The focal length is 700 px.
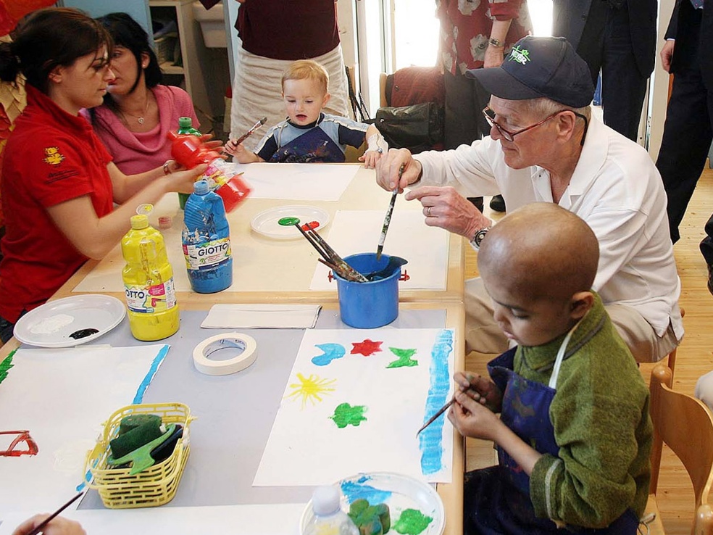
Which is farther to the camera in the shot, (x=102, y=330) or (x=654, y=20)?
(x=654, y=20)

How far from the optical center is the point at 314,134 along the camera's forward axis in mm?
2624

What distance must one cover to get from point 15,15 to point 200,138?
1261 millimetres

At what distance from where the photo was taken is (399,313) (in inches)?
55.9

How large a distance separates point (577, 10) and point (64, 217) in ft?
7.89

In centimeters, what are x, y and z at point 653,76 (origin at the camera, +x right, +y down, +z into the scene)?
(174, -112, 413)

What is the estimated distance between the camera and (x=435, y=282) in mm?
1547

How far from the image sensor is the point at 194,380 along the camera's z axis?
1.23 meters

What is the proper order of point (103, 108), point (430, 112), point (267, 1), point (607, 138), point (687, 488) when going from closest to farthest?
1. point (607, 138)
2. point (687, 488)
3. point (103, 108)
4. point (267, 1)
5. point (430, 112)

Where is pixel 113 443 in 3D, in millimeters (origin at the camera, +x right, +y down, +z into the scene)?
(-332, 240, 961)

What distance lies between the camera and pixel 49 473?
40.3 inches

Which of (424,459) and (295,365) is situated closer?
(424,459)

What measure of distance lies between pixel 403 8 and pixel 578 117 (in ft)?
11.2

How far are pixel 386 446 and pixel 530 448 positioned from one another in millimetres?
210

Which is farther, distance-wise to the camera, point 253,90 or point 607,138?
point 253,90

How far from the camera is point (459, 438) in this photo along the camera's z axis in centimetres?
107

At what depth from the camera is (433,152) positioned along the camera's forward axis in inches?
81.6

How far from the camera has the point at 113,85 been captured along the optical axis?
2.36 metres

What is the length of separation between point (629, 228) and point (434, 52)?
3.48 meters

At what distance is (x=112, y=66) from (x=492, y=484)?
183 centimetres

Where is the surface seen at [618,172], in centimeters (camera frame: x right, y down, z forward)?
(55, -20, 149)

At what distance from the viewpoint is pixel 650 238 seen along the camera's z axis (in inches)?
59.0

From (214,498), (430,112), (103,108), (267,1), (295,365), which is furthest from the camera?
(430,112)
